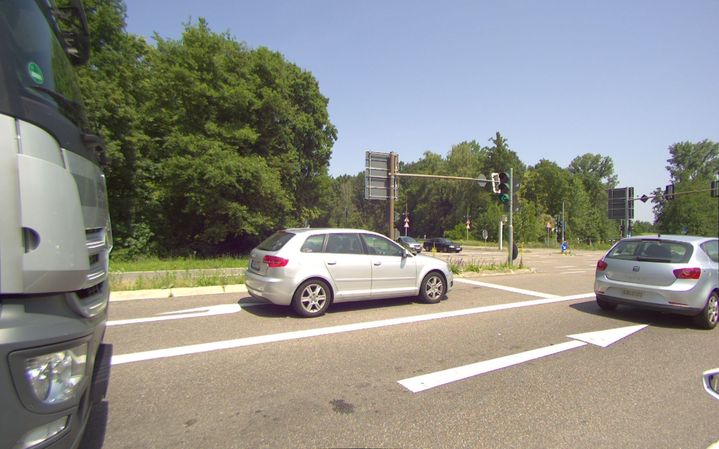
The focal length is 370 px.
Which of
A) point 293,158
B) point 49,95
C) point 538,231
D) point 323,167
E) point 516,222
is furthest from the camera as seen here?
point 538,231

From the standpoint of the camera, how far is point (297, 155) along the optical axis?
30.5m

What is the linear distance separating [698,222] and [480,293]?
98.8m

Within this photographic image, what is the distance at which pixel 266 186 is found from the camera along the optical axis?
22886 mm

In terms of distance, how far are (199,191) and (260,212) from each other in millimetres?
4593

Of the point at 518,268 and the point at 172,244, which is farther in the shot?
the point at 172,244

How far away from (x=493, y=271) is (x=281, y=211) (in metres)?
21.8

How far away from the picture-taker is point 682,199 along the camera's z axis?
7789 centimetres

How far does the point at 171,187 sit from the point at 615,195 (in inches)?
1638

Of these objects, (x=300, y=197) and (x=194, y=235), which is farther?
(x=300, y=197)

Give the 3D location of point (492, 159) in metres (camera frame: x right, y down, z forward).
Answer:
(26.92, -13.46, 76.03)

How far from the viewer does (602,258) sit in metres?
6.50

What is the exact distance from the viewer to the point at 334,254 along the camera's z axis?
6175 millimetres

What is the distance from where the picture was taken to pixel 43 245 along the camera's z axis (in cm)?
154

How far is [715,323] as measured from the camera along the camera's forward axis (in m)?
5.95

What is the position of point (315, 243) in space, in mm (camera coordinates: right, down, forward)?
(-832, 272, 6524)

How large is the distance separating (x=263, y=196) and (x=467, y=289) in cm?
1883

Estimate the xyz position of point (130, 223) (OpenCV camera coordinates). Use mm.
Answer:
(-15052, -208, 23936)

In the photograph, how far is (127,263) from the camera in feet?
60.5

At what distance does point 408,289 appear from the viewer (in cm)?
698

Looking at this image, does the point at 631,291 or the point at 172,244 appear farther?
the point at 172,244

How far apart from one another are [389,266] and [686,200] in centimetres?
9520

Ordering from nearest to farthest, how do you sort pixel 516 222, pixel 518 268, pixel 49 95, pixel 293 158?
pixel 49 95 → pixel 518 268 → pixel 293 158 → pixel 516 222
